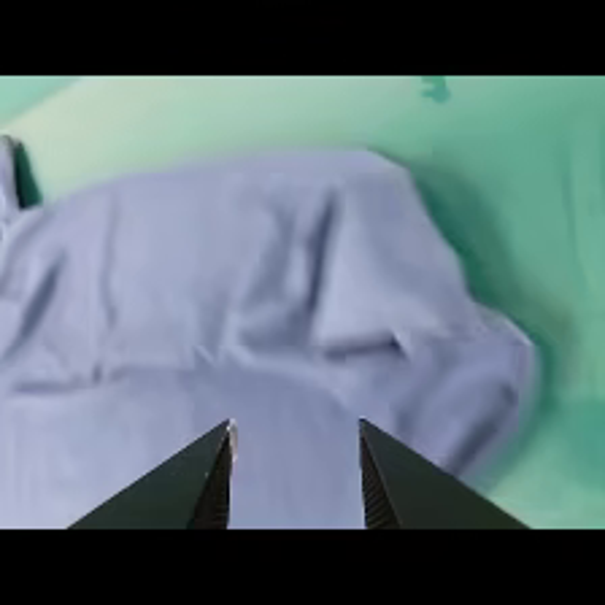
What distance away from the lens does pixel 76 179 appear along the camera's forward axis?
48.2cm

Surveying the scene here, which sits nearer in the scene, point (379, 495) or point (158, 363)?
point (379, 495)

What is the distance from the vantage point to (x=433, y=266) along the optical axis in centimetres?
30.6

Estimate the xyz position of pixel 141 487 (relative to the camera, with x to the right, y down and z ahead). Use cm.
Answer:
(-2.4, 3.0, 12.4)

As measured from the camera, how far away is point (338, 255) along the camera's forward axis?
1.084 feet

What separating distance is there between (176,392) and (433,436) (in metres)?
0.165

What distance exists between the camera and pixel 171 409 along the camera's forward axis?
15.44 inches

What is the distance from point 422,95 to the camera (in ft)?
1.075

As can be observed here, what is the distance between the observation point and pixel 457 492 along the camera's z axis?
11.9 centimetres

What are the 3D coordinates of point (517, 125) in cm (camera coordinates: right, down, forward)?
(12.3, -10.2, 30.1)

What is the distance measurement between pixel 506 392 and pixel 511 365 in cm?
1.3

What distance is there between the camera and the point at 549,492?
11.28 inches

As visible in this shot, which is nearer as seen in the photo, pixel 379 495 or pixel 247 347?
pixel 379 495

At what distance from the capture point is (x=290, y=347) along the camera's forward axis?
0.348 metres

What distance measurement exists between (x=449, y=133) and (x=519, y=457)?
0.545ft

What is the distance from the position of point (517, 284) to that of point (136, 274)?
0.784 feet

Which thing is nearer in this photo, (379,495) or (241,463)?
(379,495)

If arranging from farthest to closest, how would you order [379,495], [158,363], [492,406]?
[158,363], [492,406], [379,495]

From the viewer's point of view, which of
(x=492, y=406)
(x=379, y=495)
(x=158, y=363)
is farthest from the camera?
(x=158, y=363)

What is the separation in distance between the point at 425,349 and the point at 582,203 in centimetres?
9.6

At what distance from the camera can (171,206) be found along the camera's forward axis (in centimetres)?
40.4

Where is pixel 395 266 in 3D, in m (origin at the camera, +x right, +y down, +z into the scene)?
(0.067, -0.036, 0.314)

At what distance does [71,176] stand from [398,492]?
1.418 feet
